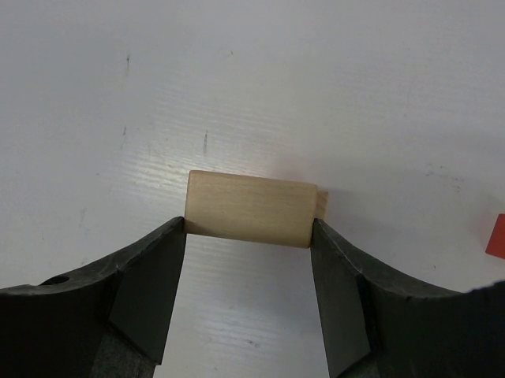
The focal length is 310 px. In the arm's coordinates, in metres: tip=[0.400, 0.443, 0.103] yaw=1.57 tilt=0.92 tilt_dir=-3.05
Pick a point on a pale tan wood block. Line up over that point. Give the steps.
Pale tan wood block: at (251, 209)
Going straight down, the gripper lands at: (247, 226)
Error right in the picture ≈ 0.003 m
Error up in the picture ≈ 0.009 m
Picture right, in the arm's axes = (cos(yaw), sin(yaw)) = (cos(1.57), sin(1.57)) = (0.001, 1.000)
Picture up, in the arm's axes = (-sin(yaw), cos(yaw)) = (-1.000, 0.001)
Move = error right · picture right + error up · picture up = 0.003 · (0.001, 1.000) + 0.009 · (-1.000, 0.001) = (-0.009, 0.003) m
New position = tip + move = (0.400, 0.443) + (-0.009, 0.003) = (0.391, 0.446) m
Length of the move = √((-0.009)² + 0.003²) = 0.009 m
Lined up before moving (within 0.02 m)? 0.009 < 0.02, so yes
